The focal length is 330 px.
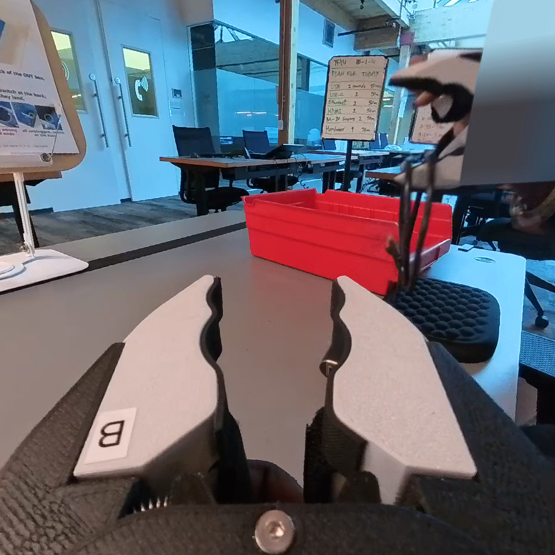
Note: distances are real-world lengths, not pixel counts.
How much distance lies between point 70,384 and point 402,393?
0.953 ft

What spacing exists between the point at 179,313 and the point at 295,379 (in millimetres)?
205

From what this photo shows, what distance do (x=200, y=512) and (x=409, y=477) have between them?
1.49 inches

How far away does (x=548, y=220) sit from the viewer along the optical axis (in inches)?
13.51

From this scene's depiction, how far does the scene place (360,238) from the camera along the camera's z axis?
1.463ft

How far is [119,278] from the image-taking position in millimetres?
492

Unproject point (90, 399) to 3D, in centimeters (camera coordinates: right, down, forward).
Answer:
(-4.3, 2.9, 7.3)

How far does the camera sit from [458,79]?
287 mm

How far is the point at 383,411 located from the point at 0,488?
7.4cm

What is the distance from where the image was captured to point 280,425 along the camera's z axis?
236mm

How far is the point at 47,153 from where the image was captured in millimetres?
488

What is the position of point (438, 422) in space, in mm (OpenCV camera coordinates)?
(34, 31, 67)

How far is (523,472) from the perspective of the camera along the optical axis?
5.8 cm

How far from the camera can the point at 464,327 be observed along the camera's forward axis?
33.7cm

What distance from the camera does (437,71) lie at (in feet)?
0.939

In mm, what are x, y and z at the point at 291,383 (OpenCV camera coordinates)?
(12, 95, 279)
